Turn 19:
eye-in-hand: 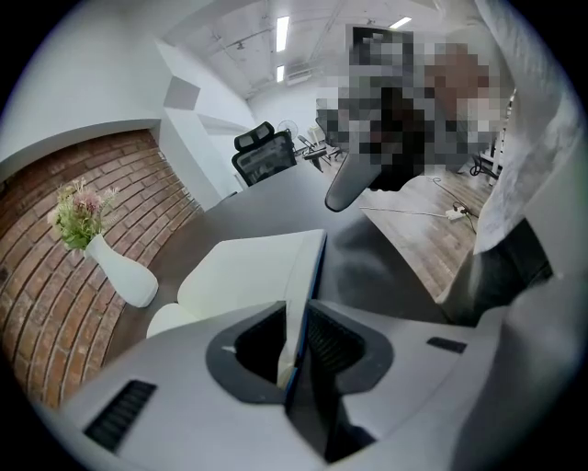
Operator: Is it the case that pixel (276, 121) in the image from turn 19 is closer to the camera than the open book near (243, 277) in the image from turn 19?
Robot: No
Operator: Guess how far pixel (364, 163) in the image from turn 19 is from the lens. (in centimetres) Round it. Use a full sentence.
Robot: As far as I can tell, pixel (364, 163) in the image from turn 19 is 10 cm from the camera.
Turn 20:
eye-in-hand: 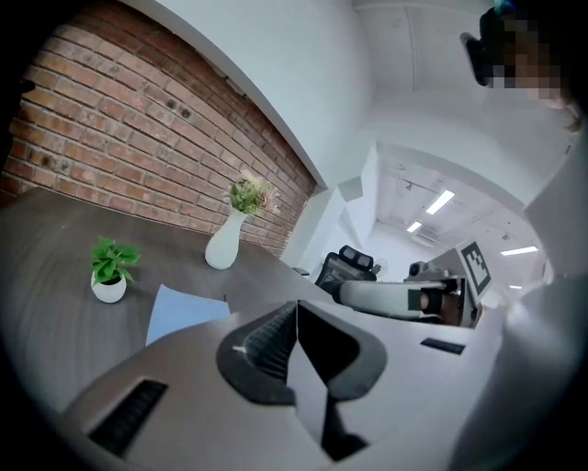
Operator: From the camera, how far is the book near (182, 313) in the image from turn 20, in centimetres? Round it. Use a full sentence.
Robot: The range from the camera to the book near (182, 313) in the image from turn 20 is 19 cm.
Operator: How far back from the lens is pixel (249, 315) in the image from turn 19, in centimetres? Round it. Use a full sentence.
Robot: Measured from the camera, pixel (249, 315) in the image from turn 19 is 8 cm away.
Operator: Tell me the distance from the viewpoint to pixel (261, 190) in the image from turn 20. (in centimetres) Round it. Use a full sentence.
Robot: The z-distance from the camera to pixel (261, 190) in the image from turn 20 is 38 cm.
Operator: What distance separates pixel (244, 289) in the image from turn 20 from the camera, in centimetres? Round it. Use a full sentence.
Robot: The range from the camera to pixel (244, 289) in the image from turn 20 is 39 cm.
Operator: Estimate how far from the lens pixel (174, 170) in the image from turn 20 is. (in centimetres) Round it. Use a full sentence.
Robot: From where the picture was taken, pixel (174, 170) in the image from turn 20 is about 41 cm away.
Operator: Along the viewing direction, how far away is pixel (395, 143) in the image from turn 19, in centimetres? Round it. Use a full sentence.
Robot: The depth of pixel (395, 143) in the image from turn 19 is 9 cm.
